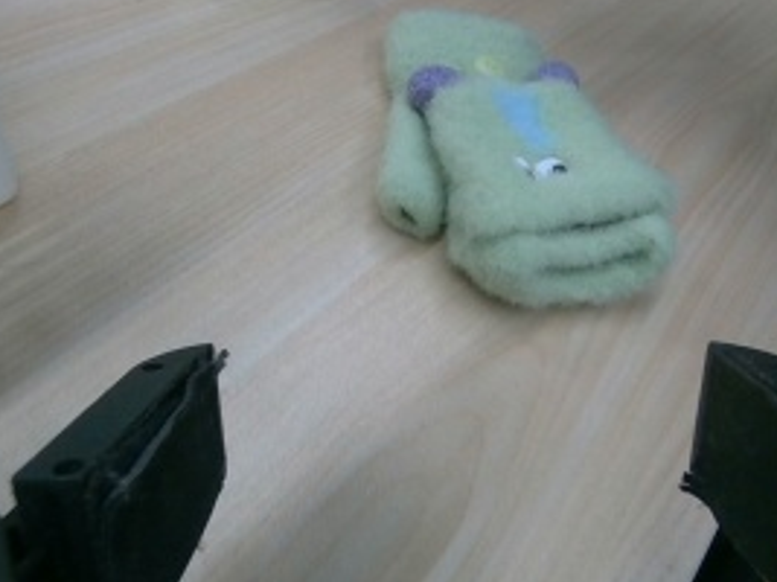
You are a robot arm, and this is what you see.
depth at the fuzzy light-green knitted cloth (millimetres): 171
required jaw opening for the fuzzy light-green knitted cloth (millimetres): 109
